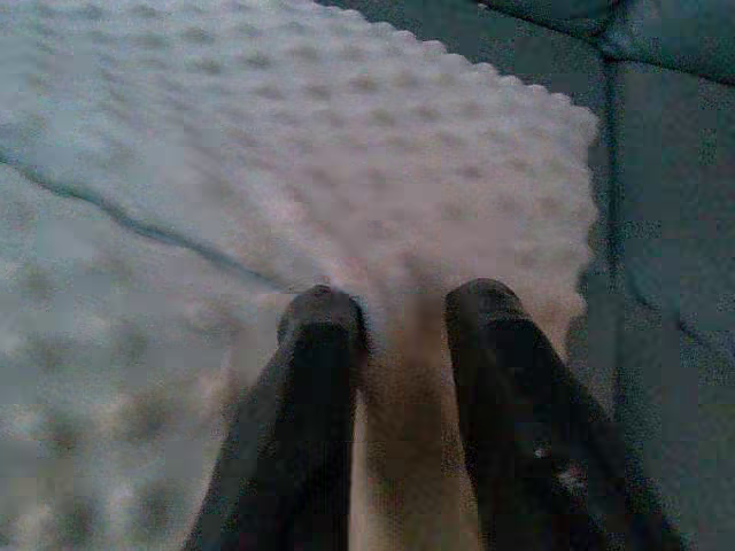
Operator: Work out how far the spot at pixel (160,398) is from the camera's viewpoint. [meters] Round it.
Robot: It's roughly 0.10 m from the lens.
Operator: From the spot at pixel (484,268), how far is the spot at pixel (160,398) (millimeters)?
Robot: About 88 mm apart.
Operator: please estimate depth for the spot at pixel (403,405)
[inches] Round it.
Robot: I'd estimate 4 in.
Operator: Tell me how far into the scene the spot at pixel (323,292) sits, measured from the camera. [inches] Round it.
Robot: About 4 in.
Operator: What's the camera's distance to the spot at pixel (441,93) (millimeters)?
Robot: Approximately 194 mm.
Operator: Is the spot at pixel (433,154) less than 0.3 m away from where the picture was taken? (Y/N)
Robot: Y
